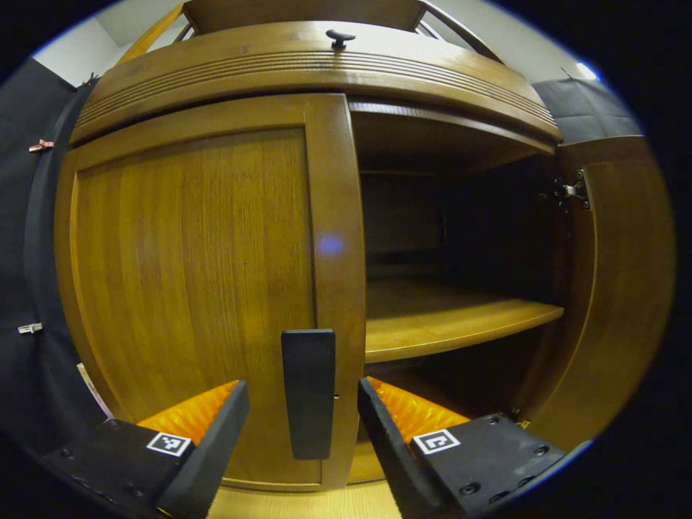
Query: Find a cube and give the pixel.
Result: The camera can't see the cube from here.
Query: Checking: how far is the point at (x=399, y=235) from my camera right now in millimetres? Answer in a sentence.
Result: In this image, the depth of the point at (x=399, y=235) is roughly 546mm.
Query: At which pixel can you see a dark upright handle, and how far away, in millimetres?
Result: (x=309, y=394), 127mm
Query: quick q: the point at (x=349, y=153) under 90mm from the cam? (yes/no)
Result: no
